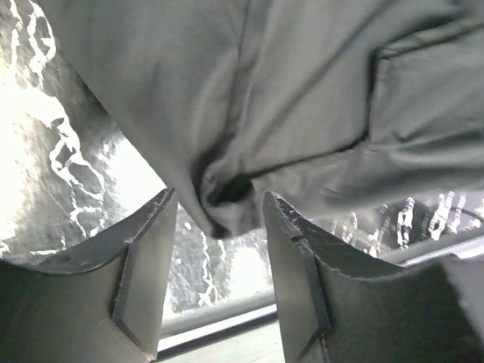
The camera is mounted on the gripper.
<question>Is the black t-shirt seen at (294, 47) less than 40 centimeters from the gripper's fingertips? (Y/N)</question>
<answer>Y</answer>
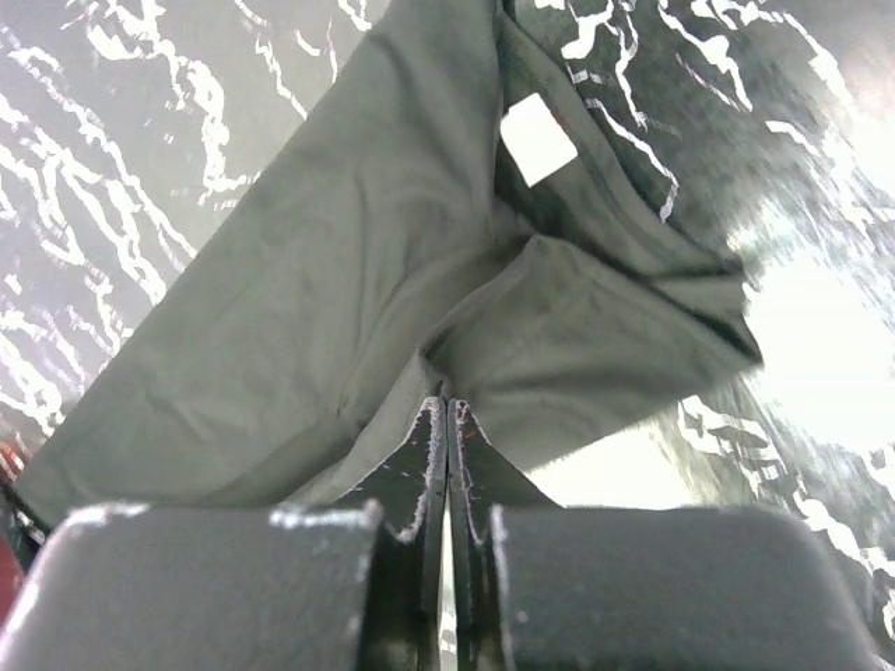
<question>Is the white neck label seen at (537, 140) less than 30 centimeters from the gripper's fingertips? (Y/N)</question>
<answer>Y</answer>
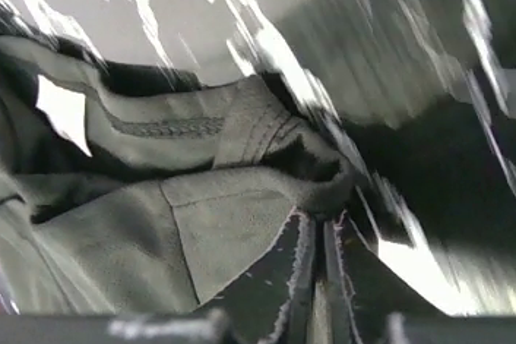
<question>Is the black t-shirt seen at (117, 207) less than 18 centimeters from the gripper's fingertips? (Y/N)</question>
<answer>Y</answer>
